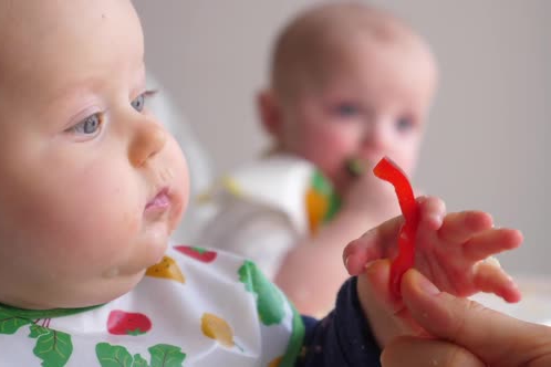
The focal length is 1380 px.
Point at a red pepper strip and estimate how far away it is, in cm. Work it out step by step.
Location: (408, 224)
Edge pixels: (393, 161), (401, 295)
Span in pixels = √((401 − 393)² + (295 − 161)²) = 134 px
Actual span ≈ 6.3 cm
Depth = focal length × actual span / span in pixels = 1380 × 6.3 / 134 = 64.9 cm
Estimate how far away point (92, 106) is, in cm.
65.9
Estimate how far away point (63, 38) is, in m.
0.647
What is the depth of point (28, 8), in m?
0.643
